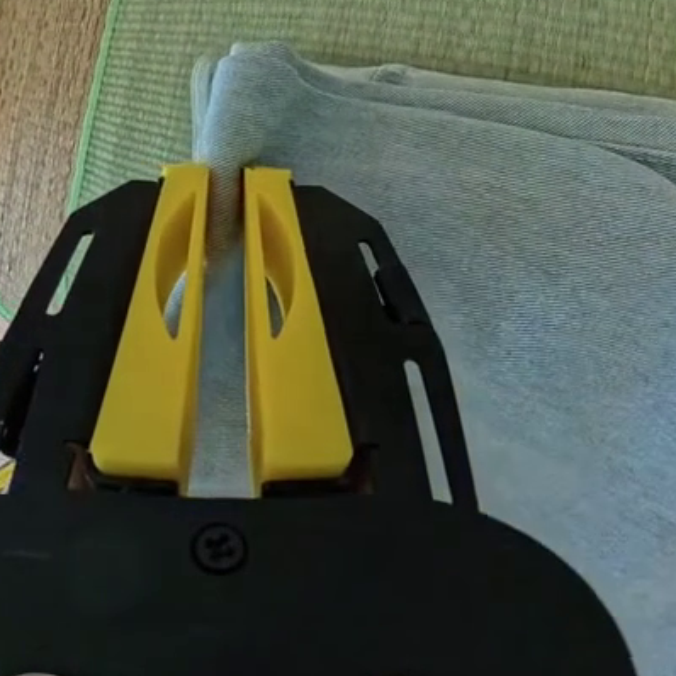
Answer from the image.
distance from camera to the surface at [138, 124]? I need it in cm.
33.0 cm.

From this vantage point, how far off is the surface at [291, 557]? I need it in cm.
5.6 cm.

Estimate the real-world distance between the surface at [84, 162] and the surface at [39, 19]. I need it in cm.
20.3 cm.

